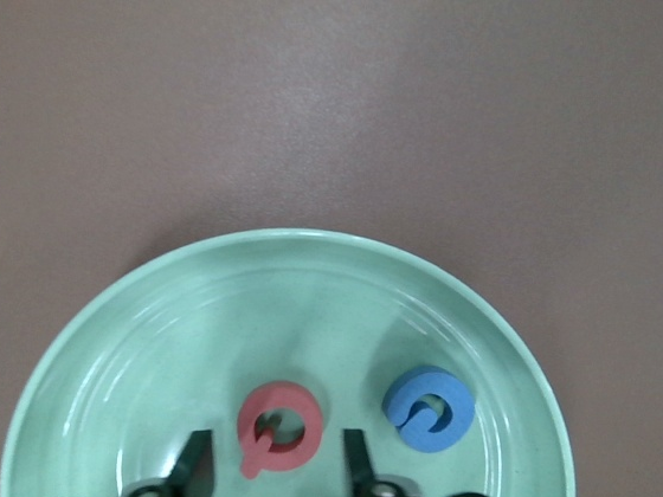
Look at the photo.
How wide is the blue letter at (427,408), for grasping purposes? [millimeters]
30
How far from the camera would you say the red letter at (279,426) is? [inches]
7.0
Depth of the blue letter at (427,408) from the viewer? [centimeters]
17.1
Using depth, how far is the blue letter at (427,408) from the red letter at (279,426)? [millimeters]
57
